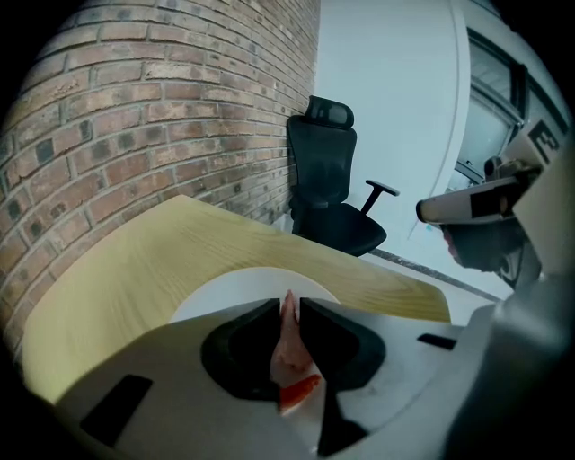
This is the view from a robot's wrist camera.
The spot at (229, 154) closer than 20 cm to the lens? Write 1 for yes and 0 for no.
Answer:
0
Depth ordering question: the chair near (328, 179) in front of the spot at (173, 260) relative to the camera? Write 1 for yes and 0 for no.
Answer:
0
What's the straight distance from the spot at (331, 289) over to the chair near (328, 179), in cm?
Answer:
87.0 cm
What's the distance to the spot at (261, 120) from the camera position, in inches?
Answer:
19.7 in
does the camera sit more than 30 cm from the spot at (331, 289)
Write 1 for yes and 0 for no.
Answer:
0
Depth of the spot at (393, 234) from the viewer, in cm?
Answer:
109.4 cm
